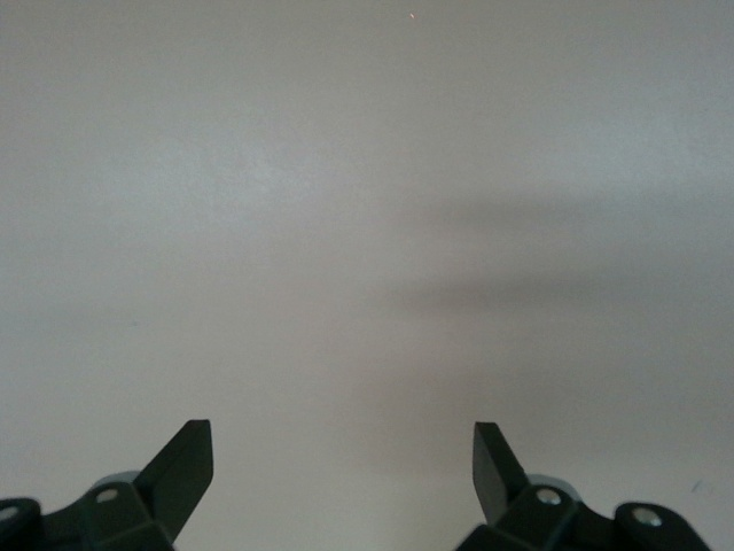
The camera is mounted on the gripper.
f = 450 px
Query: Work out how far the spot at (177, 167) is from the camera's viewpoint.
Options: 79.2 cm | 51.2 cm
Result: 51.2 cm
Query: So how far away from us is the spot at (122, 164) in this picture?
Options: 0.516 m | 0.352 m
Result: 0.516 m
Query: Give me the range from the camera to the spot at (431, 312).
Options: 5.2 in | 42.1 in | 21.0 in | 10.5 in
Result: 21.0 in
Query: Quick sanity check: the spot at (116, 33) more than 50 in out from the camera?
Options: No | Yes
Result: No
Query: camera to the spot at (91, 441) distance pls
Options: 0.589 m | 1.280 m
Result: 0.589 m
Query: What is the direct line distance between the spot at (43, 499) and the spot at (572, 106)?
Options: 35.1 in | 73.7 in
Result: 35.1 in
